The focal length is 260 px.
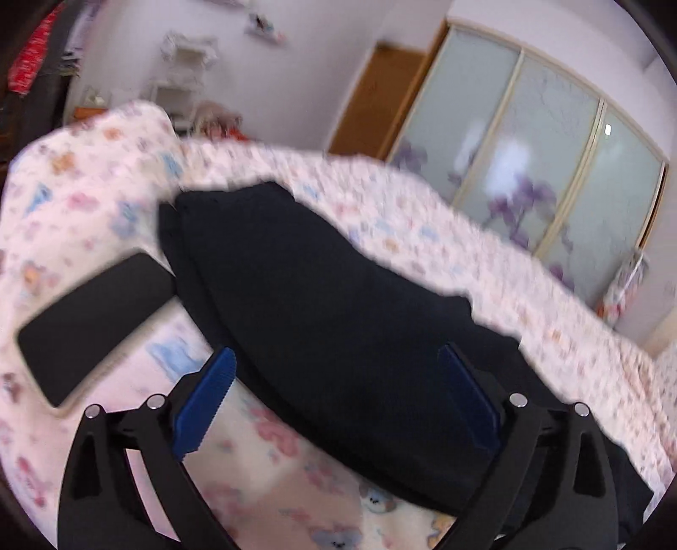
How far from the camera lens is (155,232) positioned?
0.195m

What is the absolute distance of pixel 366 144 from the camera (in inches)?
98.75

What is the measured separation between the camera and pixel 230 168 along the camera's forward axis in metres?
0.337

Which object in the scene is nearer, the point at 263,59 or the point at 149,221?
the point at 149,221

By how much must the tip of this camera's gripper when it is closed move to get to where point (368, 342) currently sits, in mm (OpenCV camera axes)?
(20, 9, 38)

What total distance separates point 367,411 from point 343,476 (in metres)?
0.040

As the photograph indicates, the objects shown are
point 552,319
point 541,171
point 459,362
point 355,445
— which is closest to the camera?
point 459,362

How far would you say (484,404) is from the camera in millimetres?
66

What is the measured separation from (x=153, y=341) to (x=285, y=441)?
98mm

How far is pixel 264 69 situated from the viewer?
1.683m

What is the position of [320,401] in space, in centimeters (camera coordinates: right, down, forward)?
(-1.0, 6.5, 12.6)

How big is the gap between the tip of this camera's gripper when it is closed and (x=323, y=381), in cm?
2.5

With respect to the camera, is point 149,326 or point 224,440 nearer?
point 224,440

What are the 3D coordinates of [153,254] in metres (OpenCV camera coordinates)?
(-0.158, -0.019, 0.181)

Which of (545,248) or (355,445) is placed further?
(545,248)

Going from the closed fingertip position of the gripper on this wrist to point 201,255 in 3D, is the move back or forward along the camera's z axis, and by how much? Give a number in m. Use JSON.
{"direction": "forward", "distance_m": 0.055}

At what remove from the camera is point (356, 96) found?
8.782 feet

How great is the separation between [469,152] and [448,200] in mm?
468

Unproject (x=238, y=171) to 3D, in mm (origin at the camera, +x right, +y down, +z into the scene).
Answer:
(-153, -162, 354)

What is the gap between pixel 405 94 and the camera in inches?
74.43

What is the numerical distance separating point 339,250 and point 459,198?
81.73 inches

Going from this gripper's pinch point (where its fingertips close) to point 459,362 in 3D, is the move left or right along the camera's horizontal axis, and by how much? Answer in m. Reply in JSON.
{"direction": "right", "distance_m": 0.047}

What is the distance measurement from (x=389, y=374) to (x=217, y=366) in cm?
10.2

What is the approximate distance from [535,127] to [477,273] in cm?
198.4

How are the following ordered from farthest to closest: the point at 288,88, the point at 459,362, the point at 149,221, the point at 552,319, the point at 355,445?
the point at 288,88 → the point at 552,319 → the point at 149,221 → the point at 355,445 → the point at 459,362

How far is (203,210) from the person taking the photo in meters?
0.225

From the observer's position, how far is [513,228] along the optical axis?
1.745 meters
